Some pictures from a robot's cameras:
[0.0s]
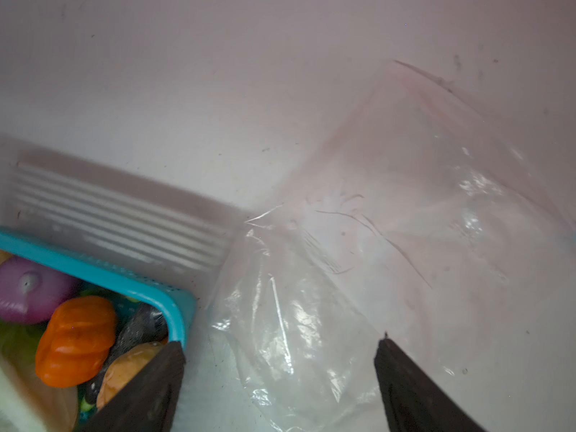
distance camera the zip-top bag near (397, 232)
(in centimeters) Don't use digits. Twenty-seven centimetres
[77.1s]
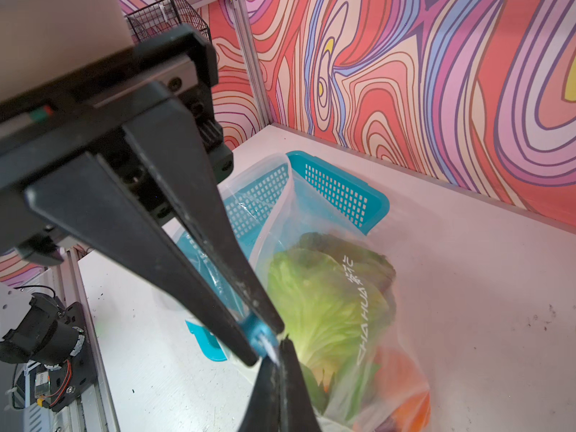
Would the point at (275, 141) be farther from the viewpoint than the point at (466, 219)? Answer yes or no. Yes
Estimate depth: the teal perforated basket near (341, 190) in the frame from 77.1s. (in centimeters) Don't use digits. Forty-eight centimetres
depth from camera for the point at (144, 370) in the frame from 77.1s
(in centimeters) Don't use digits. Forty-one centimetres
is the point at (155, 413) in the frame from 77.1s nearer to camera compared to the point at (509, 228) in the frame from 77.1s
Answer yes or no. Yes
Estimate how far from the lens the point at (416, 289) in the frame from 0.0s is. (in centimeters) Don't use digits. Twenty-seven centimetres
